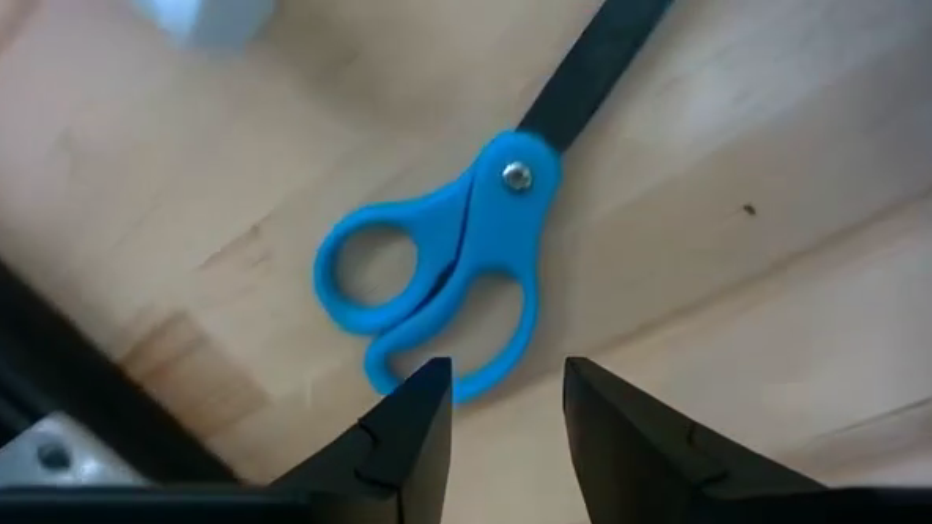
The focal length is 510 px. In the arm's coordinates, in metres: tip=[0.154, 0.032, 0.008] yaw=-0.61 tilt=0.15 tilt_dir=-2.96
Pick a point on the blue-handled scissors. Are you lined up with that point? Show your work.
Blue-handled scissors: pixel (435, 291)
Spot straight below the gripper: (513, 331)
Offset right in the image ≈ -0.019 m
Offset up in the image ≈ 0.010 m
Image right, in the arm's axes = (cos(yaw), sin(yaw)) = (cos(-0.61), sin(-0.61)) = (0.820, -0.573)
Image up, in the arm's axes = (-sin(yaw), cos(yaw)) = (0.573, 0.820)
Move = offset right × image right + offset up × image up = -0.019 × (0.820, -0.573) + 0.010 × (0.573, 0.820) = (-0.010, 0.019) m
Goal = tip + move = (0.154, 0.032) + (-0.010, 0.019) = (0.144, 0.051) m
Length of the move = √((-0.010)² + 0.019²) = 0.021 m
Lined up (within 0.02 m)? 0.021 ≥ 0.02, so no
